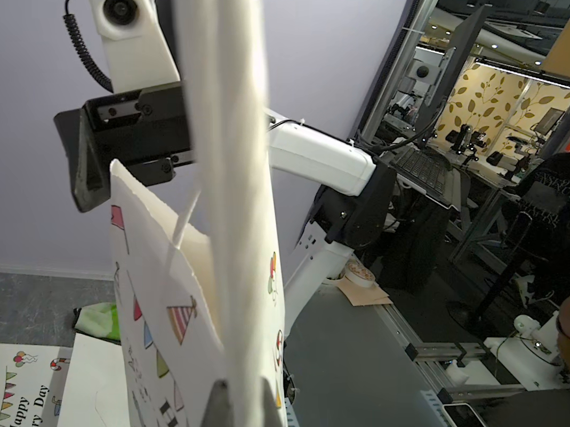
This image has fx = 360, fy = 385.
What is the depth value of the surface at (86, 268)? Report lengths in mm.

731

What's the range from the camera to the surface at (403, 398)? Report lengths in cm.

81.7

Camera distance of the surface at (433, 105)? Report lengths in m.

0.724

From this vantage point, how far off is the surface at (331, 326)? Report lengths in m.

0.913

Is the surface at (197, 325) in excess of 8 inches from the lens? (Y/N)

N

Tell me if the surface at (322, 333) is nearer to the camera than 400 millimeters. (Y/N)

N

